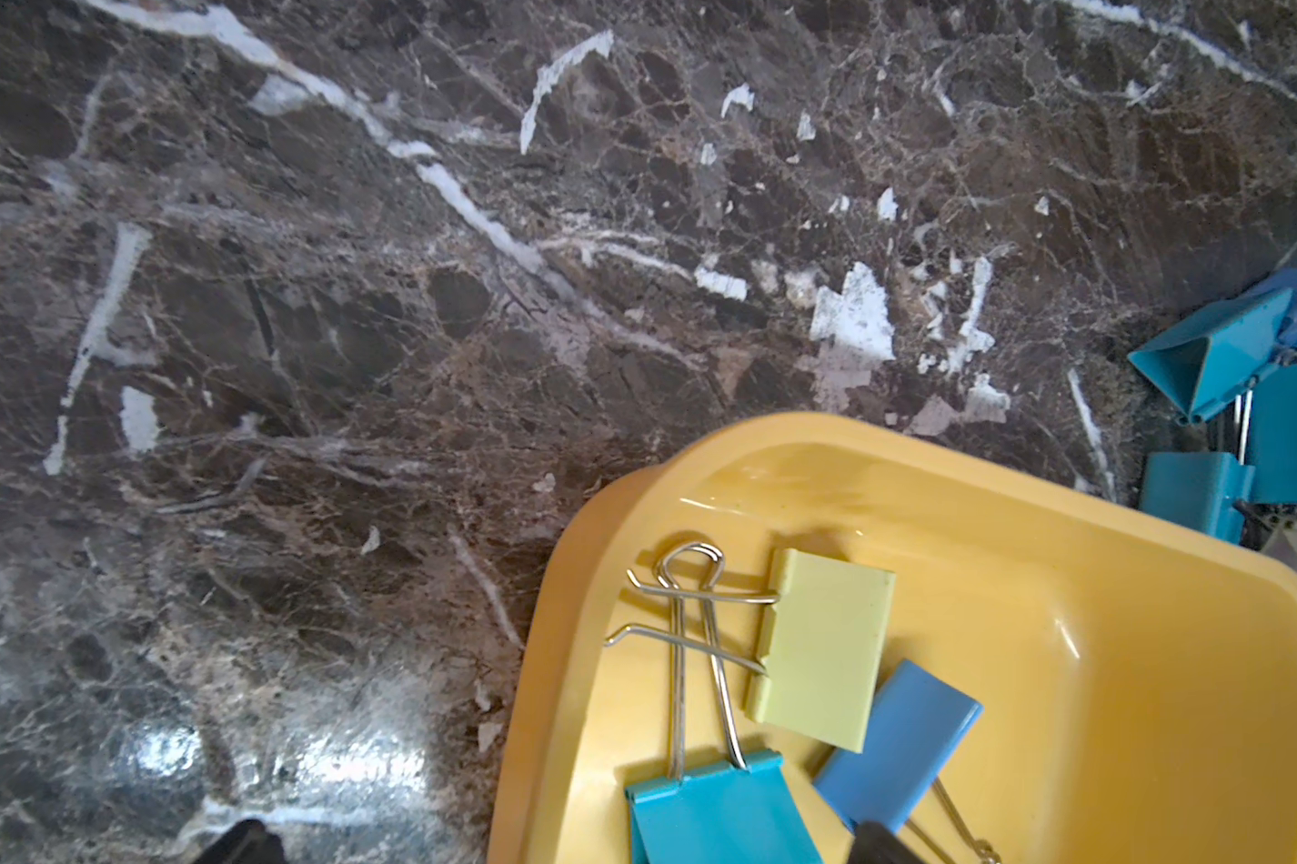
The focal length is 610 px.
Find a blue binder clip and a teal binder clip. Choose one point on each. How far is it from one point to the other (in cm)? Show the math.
Blue binder clip: pixel (871, 783), depth ≈ 18.6 cm
Teal binder clip: pixel (1205, 358), depth ≈ 22.0 cm
Difference in the image plane ≈ 18.9 cm
Depth difference = 22.0 - 18.6 = 3.4 cm
Distance = √(difference in the image plane² + depth difference²) = √(18.9² + 3.4²) = 19.2 cm
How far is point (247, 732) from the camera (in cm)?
15.1
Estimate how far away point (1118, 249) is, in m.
0.233
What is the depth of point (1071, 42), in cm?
21.9
